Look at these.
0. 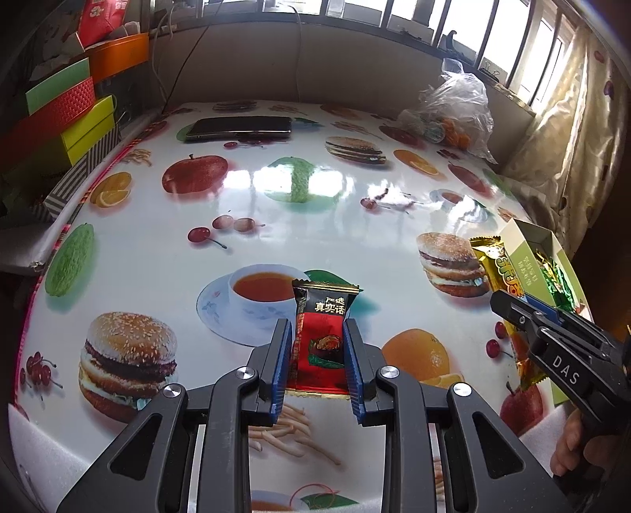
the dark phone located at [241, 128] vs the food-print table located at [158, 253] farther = the dark phone
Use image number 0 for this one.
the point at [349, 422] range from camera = 0.130 m
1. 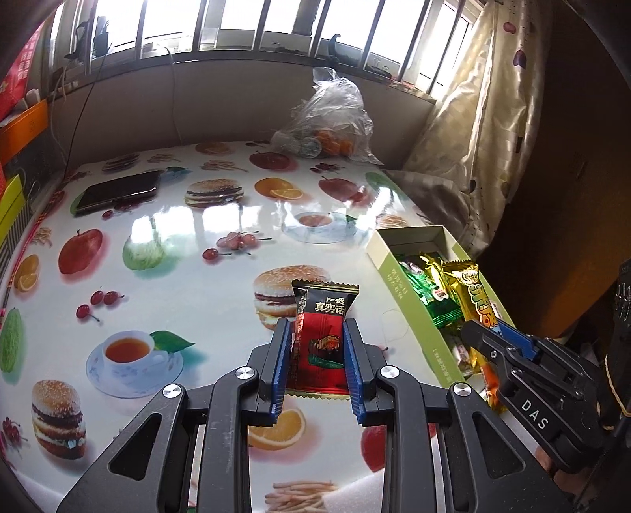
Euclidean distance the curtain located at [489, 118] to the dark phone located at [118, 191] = 0.903 m
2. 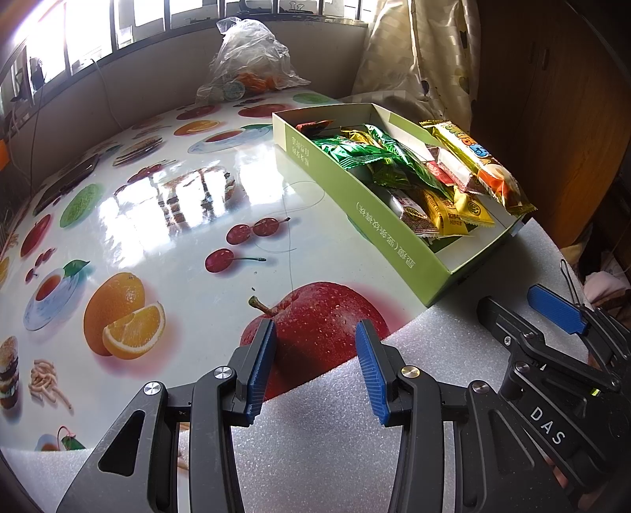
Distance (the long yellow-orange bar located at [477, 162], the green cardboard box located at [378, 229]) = 0.105 m
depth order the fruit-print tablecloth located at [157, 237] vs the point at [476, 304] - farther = the fruit-print tablecloth located at [157, 237]
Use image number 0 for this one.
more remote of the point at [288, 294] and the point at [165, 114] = the point at [165, 114]
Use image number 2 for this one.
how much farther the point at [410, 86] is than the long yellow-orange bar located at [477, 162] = 0.375 m
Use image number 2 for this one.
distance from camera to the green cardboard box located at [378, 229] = 0.154 m
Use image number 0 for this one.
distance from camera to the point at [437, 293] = 0.196 m
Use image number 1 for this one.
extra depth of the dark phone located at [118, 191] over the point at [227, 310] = 0.064 m
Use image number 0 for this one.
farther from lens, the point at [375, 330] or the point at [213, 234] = the point at [213, 234]
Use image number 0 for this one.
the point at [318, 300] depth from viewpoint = 0.123 m
